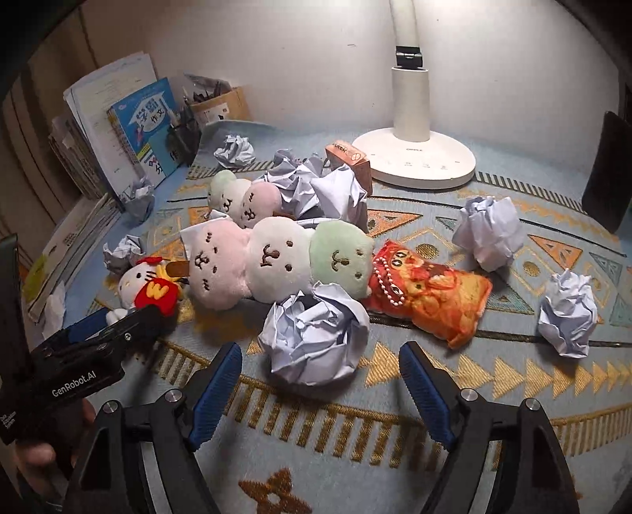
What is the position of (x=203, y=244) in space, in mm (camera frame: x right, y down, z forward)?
(-66, -20, 127)

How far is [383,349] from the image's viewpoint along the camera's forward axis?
13.6 cm

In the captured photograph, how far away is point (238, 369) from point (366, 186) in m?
0.187

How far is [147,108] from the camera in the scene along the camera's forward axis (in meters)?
0.286

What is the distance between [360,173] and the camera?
0.201 metres

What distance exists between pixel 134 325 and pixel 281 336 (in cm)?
9.9

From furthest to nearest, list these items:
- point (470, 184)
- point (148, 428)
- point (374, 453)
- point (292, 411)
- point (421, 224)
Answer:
point (470, 184), point (421, 224), point (292, 411), point (374, 453), point (148, 428)

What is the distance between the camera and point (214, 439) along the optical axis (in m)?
0.117

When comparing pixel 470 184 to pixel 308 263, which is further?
pixel 470 184

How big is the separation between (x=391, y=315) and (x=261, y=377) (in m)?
0.089

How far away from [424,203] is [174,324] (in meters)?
0.246

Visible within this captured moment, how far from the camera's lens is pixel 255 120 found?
0.357 m

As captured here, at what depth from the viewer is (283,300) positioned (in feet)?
0.421

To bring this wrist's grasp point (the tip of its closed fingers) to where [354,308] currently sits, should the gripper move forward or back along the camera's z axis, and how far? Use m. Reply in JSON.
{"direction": "back", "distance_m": 0.022}

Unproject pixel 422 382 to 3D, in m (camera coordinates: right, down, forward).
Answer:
(0.041, 0.040, 0.084)

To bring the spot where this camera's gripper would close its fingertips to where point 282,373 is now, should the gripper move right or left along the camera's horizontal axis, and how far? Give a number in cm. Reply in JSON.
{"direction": "left", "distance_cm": 1.8}

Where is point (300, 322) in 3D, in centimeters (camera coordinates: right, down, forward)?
(-0.9, 2.0, 11.5)

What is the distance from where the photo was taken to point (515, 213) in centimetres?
11.3

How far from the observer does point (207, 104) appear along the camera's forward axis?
27.3 centimetres

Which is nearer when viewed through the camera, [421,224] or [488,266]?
[488,266]

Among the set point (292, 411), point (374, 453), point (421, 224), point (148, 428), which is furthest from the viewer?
point (421, 224)

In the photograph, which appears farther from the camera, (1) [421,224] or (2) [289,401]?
(1) [421,224]

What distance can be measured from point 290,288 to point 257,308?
0.177ft

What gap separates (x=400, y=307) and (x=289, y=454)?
10.6 centimetres

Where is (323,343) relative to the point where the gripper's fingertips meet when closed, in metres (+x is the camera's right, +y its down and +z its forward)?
(0.001, -0.009, -0.024)

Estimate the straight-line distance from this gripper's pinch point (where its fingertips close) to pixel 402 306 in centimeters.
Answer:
5.3

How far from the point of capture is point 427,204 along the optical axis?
0.204m
